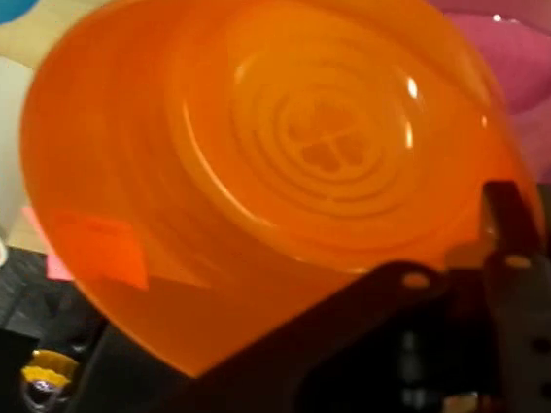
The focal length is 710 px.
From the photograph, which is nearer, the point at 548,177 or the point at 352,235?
the point at 352,235

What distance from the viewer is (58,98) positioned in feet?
0.544

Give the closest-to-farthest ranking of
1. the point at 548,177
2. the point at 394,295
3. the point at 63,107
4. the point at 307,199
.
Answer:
the point at 394,295
the point at 63,107
the point at 307,199
the point at 548,177

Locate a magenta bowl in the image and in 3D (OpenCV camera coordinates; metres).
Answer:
(529,67), at (0.108, -0.059, 0.289)

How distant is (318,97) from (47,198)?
0.068m

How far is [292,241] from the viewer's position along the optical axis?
201 mm

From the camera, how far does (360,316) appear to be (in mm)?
109

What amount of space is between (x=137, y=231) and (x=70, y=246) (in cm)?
1.6

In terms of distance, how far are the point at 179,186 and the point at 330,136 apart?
0.136 ft

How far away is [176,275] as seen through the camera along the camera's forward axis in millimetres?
194

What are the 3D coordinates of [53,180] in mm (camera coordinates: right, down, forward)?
(-50, -7, 177)

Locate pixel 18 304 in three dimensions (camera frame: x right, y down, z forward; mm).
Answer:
(-1175, 449, 3644)

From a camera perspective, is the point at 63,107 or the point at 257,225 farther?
the point at 257,225

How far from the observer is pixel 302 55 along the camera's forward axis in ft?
0.557

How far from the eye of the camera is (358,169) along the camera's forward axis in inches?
7.37

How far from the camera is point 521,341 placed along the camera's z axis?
94 millimetres

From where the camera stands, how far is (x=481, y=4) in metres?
0.223

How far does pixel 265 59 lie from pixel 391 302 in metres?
0.081

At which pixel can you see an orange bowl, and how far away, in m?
(321, 134), 0.182 m
